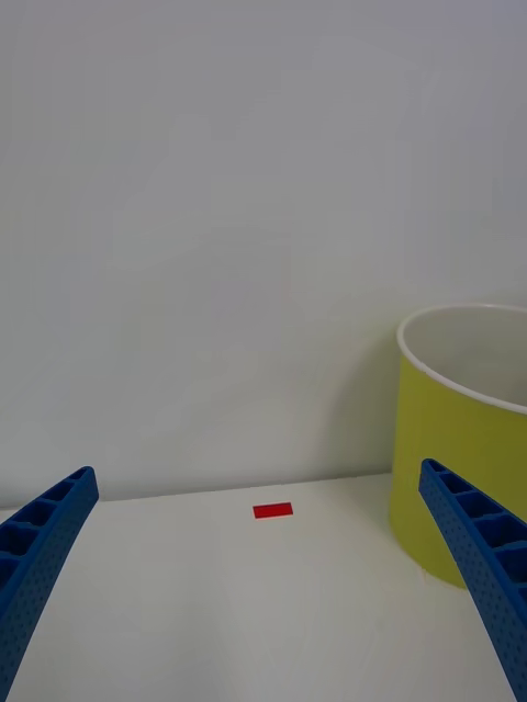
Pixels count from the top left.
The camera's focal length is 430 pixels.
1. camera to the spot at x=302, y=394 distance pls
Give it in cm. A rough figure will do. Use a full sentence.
From where the picture was taken, the spot at x=302, y=394 is about 49 centimeters away.
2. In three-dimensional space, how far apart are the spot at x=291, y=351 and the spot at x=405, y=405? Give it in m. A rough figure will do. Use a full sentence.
Measured point to point, the spot at x=291, y=351 and the spot at x=405, y=405 are 0.13 meters apart.
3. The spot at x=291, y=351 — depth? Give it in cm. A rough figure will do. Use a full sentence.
In this image, the depth of the spot at x=291, y=351 is roughly 46 centimeters.
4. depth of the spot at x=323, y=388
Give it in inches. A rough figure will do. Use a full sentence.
The spot at x=323, y=388 has a depth from the camera of 19 inches.
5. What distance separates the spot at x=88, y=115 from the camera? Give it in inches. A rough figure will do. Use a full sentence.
The distance between the lens and the spot at x=88, y=115 is 13 inches.
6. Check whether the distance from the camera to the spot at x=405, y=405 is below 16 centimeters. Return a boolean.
false
